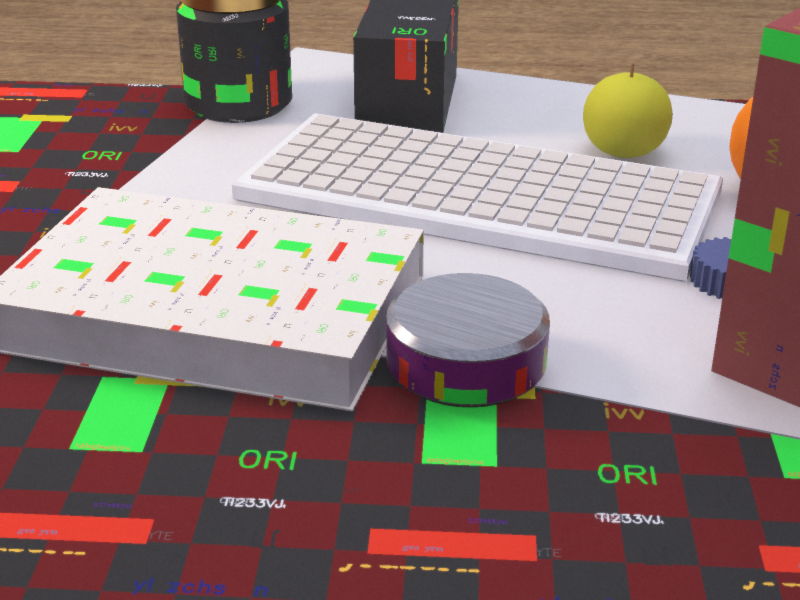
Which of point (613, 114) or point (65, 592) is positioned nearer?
point (65, 592)

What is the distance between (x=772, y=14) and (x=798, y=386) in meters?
2.755

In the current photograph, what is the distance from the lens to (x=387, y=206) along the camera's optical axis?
0.813 metres

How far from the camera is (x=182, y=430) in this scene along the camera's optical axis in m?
0.633

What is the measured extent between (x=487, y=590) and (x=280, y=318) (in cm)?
19.4

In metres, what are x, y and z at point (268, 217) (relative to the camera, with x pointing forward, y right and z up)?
(0.760, -0.078, 0.049)

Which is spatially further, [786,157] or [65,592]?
[786,157]

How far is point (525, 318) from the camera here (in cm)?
65.6

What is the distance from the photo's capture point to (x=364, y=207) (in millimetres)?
815

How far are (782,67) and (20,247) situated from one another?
469 mm

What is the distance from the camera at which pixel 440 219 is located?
31.49 inches

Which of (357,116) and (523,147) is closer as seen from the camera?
(523,147)

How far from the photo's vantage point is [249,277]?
69.8 cm

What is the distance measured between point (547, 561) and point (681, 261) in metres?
0.263

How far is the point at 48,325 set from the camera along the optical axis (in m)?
0.674

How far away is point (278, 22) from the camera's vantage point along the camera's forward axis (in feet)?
3.083

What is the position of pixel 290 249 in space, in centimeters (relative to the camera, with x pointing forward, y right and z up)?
(72.6, -6.2, 2.9)
